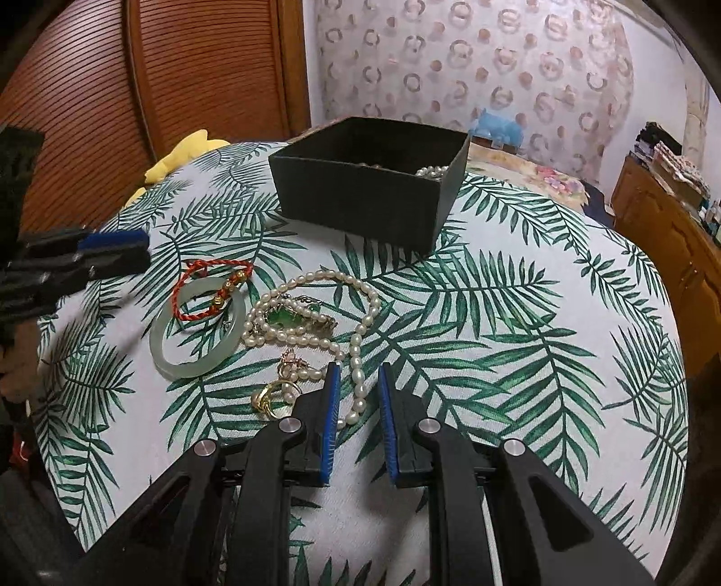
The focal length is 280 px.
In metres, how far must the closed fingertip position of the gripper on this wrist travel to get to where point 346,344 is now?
0.022

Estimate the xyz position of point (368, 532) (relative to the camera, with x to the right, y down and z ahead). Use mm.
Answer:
(4, 93, 85)

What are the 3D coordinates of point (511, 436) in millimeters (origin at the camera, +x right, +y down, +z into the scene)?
(72, 62, 106)

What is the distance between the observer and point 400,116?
1.730 m

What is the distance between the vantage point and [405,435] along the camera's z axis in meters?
0.078

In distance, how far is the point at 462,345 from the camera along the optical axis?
139mm

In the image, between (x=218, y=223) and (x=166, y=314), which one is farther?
(x=218, y=223)

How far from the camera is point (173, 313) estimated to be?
0.527 feet

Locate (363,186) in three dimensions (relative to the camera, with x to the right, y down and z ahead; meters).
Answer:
(0.003, -0.074, 0.164)

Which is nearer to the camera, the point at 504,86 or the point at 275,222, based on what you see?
the point at 275,222

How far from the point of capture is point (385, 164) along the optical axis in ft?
0.863

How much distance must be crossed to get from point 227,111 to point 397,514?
1280mm

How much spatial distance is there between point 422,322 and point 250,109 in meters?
1.280

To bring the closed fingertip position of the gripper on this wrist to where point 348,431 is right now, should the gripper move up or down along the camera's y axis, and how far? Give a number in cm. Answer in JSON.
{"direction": "down", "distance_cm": 2.0}

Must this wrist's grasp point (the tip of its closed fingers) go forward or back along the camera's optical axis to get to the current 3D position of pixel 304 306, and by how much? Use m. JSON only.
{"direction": "forward", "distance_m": 0.031}

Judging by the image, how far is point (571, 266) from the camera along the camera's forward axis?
17.4 cm

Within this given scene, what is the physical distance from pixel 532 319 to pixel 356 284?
0.368ft

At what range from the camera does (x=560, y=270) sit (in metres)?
0.171

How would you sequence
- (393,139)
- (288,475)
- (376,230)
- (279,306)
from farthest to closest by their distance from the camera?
(393,139) → (376,230) → (279,306) → (288,475)

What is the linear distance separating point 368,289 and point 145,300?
174mm

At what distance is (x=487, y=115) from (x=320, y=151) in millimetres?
1918

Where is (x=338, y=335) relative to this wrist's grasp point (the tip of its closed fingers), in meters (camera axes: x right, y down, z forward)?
(-0.012, -0.020, 0.018)

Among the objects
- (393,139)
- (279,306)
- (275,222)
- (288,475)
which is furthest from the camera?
(393,139)

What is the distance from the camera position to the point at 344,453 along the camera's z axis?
0.109m

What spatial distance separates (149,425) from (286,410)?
0.283 ft

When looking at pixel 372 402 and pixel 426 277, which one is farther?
pixel 426 277

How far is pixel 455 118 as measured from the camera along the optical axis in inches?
61.83
